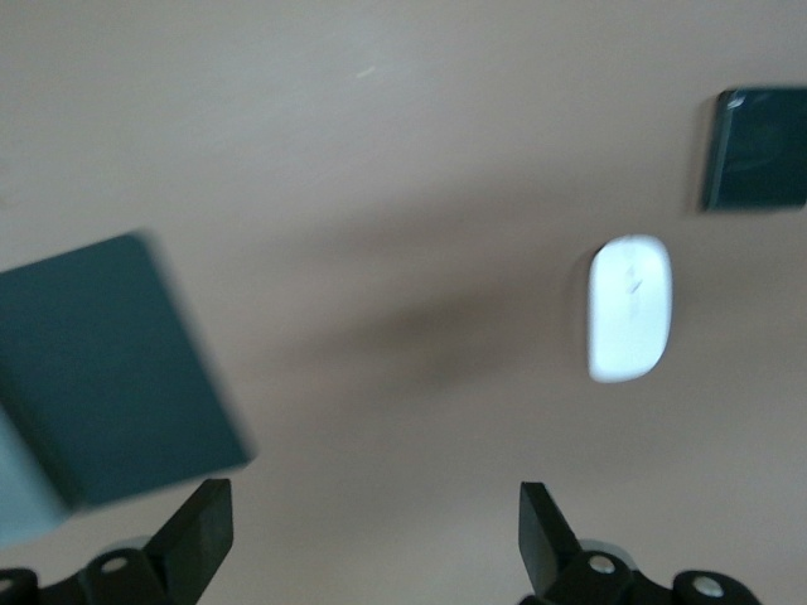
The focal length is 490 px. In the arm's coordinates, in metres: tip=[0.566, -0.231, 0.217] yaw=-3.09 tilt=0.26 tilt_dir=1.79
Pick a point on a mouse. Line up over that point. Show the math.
Mouse: at (632, 308)
Where the gripper would land: (379, 292)
Gap right in the image ≈ 0.193 m
Gap up in the image ≈ -0.014 m
Image right, in the arm's axes = (cos(yaw), sin(yaw)) = (cos(-3.09), sin(-3.09)) = (-0.999, -0.052)
Image up, in the arm's axes = (-sin(yaw), cos(yaw)) = (0.052, -0.999)
Move = gap right * image right + gap up * image up = 0.193 * (-0.999, -0.052) + (-0.014) * (0.052, -0.999) = (-0.194, 0.004) m
New position = tip + move = (0.566, -0.231) + (-0.194, 0.004) = (0.372, -0.227) m
Length of the move = sqrt((-0.194)^2 + 0.004^2) = 0.194 m
Lined up before the move (within 0.02 m)? 0.194 >= 0.02, so no
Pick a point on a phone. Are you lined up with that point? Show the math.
Phone: at (757, 149)
Where the gripper would land: (379, 292)
Gap right in the image ≈ 0.276 m
Gap up in the image ≈ 0.100 m
Image right, in the arm's axes = (cos(yaw), sin(yaw)) = (cos(-3.09), sin(-3.09)) = (-0.999, -0.052)
Image up, in the arm's axes = (-sin(yaw), cos(yaw)) = (0.052, -0.999)
Move = gap right * image right + gap up * image up = 0.276 * (-0.999, -0.052) + 0.100 * (0.052, -0.999) = (-0.271, -0.114) m
New position = tip + move = (0.566, -0.231) + (-0.271, -0.114) = (0.295, -0.345) m
Length of the move = sqrt((-0.271)^2 + (-0.114)^2) = 0.294 m
Lined up (within 0.02 m)? 0.294 >= 0.02, so no
